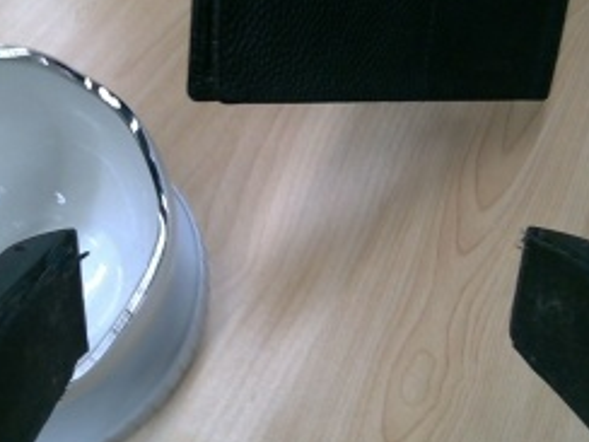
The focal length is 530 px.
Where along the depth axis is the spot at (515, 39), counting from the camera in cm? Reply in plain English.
I'd say 22.9 centimeters.
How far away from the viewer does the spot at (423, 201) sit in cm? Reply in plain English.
I'd estimate 27.6 centimeters.
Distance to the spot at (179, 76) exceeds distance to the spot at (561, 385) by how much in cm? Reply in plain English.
Roughly 22.4 centimeters.
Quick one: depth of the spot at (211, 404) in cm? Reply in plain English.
Close to 22.5 centimeters.
